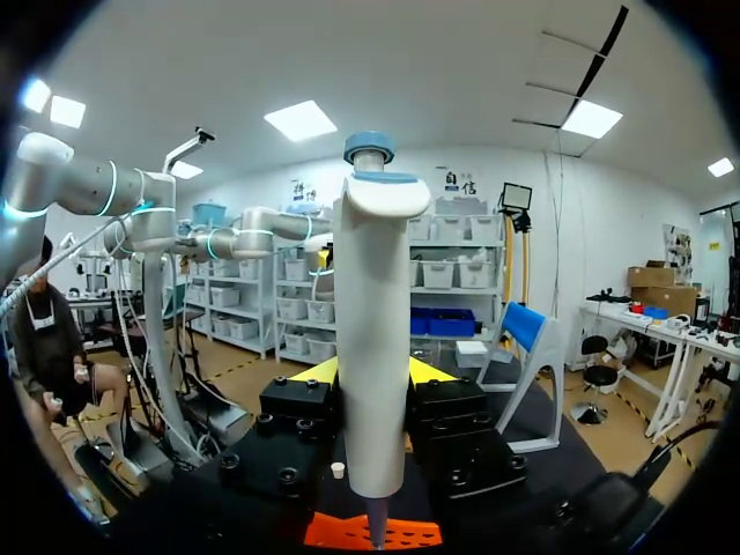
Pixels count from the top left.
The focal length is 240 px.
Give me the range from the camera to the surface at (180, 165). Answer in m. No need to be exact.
2.6 m
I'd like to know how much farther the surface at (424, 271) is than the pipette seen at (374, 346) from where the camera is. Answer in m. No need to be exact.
2.0 m
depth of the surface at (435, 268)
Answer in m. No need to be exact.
2.0 m
